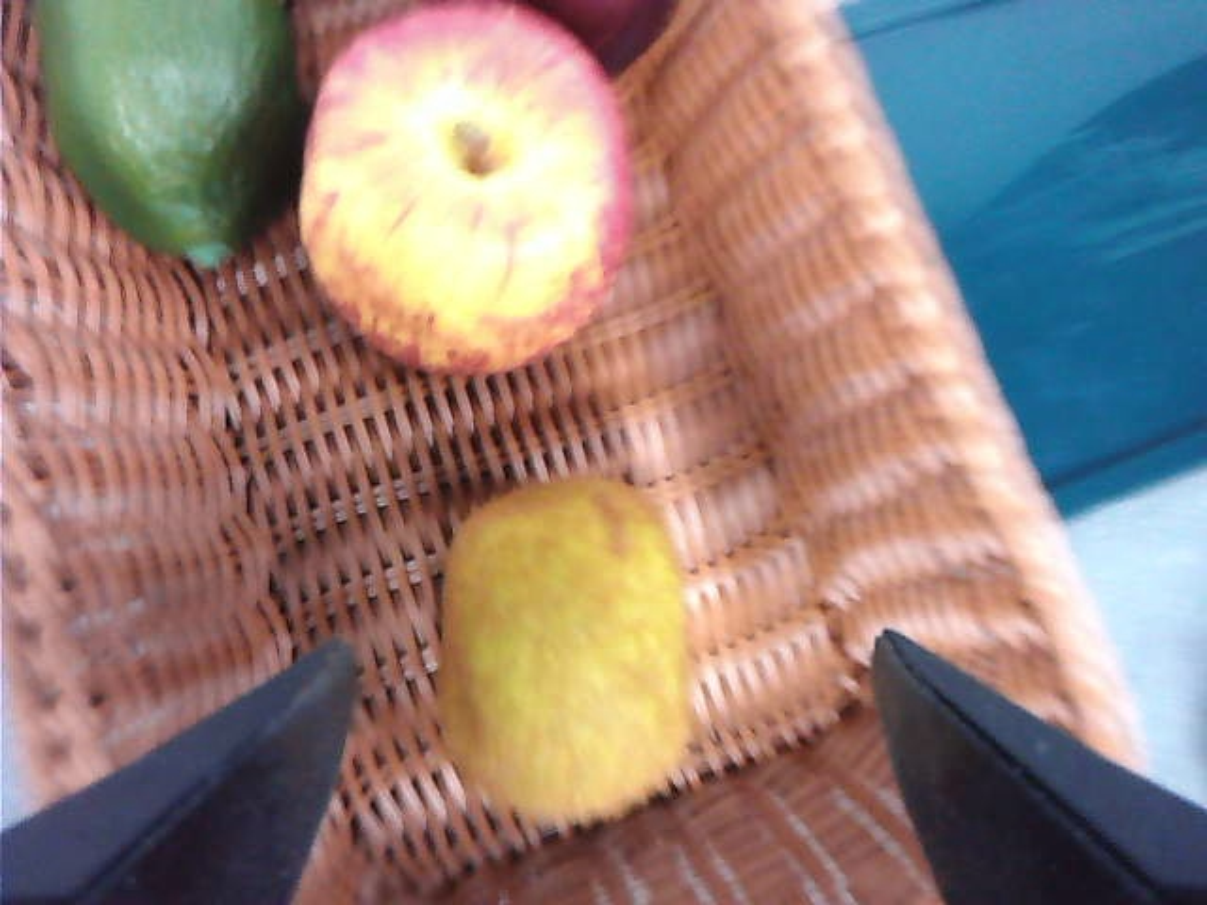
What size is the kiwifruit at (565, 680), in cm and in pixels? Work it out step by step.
Real size ≈ 6.8 cm
Opposite edges: (549, 482), (577, 822)
Size in pixels = √((577 - 549)² + (822 - 482)²) = 341 px
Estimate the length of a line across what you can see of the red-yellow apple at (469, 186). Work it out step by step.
Real size ≈ 6.4 cm
Opposite edges: (302, 186), (628, 186)
Size in pixels = 628 - 302 = 326 px
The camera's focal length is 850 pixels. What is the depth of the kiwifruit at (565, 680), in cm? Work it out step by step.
Depth = focal length · real size / size in pixels = 850 · 6.8 / 341 = 17.0 cm
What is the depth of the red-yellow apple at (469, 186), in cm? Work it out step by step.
Depth = focal length · real size / size in pixels = 850 · 6.4 / 326 = 16.7 cm
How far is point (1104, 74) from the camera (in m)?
0.268
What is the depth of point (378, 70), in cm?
16.5
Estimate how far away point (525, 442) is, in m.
0.223
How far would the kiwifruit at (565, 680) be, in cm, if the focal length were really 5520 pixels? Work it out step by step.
Depth = focal length · real size / size in pixels = 5520 · 6.8 / 341 = 110.1 cm
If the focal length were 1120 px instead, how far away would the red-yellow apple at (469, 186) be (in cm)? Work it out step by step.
Depth = focal length · real size / size in pixels = 1120 · 6.4 / 326 = 22.0 cm
